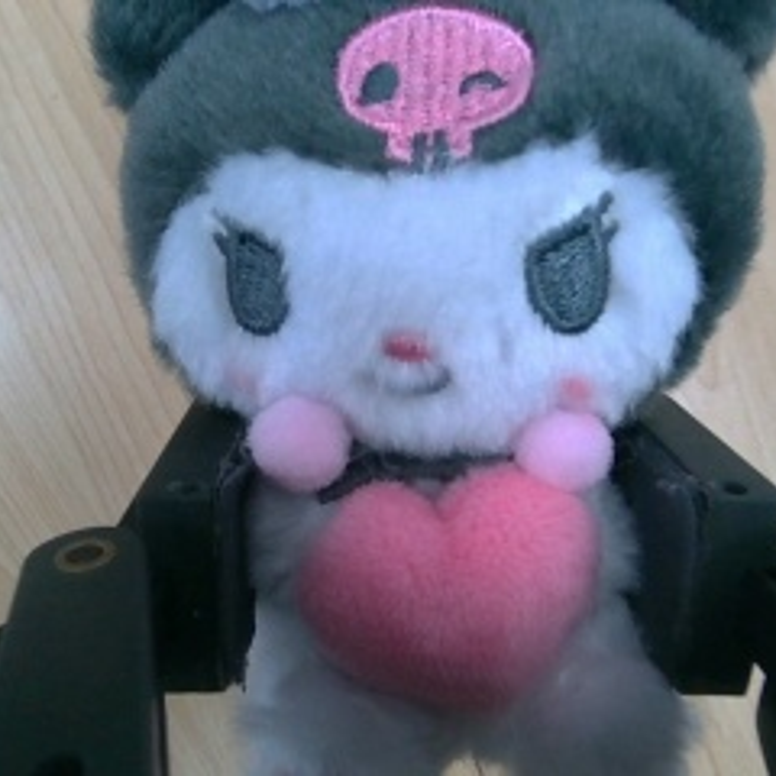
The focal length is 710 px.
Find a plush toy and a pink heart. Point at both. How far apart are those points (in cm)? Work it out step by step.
Plush toy: pixel (444, 182), depth ~ 6.8 cm
Pink heart: pixel (447, 583), depth ~ 7.1 cm
Difference in the image plane ~ 4.0 cm
Depth difference = 7.1 - 6.8 = 0.3 cm
Total distance = sqrt(difference in the image plane**2 + depth difference**2) = sqrt(4.0**2 + 0.3**2) = 4.0 cm
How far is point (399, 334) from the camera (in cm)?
7.2
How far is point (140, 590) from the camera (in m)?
0.064
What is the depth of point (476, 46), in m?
0.065
